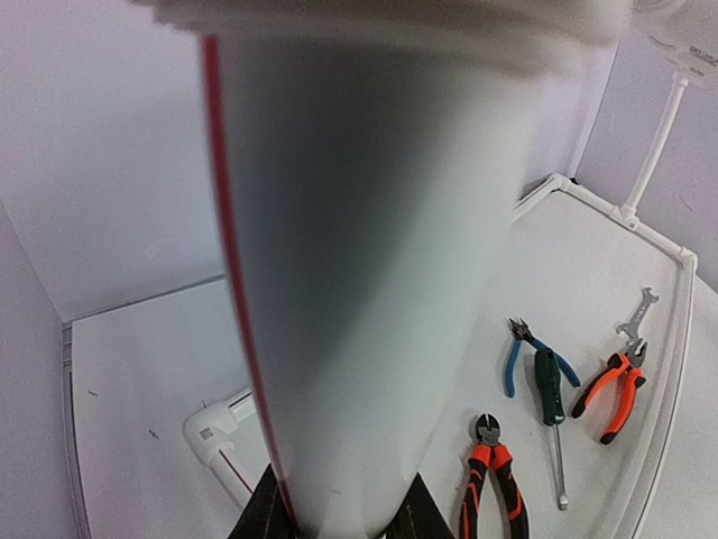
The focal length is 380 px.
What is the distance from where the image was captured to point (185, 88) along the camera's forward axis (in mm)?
356

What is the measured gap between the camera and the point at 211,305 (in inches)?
17.49

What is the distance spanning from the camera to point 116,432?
12.41 inches

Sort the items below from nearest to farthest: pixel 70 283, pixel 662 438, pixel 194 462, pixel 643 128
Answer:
pixel 194 462 < pixel 662 438 < pixel 70 283 < pixel 643 128

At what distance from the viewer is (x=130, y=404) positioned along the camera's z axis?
1.116 ft

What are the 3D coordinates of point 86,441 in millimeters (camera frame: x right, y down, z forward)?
(-268, 183, 302)

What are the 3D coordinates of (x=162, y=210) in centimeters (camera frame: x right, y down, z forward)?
(-23.2, -6.7, 43.8)

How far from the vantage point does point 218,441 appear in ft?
1.075

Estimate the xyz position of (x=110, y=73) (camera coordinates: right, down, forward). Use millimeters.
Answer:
(-238, -191, 302)

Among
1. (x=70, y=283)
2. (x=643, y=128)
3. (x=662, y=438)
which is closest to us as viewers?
(x=662, y=438)

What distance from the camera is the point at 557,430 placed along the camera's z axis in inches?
13.81

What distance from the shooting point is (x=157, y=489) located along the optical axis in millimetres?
284

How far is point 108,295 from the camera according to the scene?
0.442m

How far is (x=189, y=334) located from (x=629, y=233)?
0.811m

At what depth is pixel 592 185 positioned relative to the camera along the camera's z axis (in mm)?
762

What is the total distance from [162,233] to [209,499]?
32.6 cm

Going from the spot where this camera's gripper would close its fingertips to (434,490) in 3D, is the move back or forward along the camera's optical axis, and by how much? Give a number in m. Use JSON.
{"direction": "forward", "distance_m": 0.215}

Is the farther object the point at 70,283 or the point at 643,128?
the point at 643,128

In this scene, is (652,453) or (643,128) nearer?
(652,453)

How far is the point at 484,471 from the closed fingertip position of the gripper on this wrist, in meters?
0.293

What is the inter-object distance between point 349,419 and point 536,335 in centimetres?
47.0

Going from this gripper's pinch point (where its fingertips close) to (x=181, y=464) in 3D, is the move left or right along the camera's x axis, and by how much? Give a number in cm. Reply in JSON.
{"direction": "left", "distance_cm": 15.8}

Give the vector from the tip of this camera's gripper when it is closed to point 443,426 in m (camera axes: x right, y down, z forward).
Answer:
(0.098, 0.112, 0.265)

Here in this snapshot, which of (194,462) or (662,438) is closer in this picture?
(194,462)

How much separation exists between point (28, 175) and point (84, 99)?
109mm

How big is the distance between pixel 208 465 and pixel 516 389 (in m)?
0.335

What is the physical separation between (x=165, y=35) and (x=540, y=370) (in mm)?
545
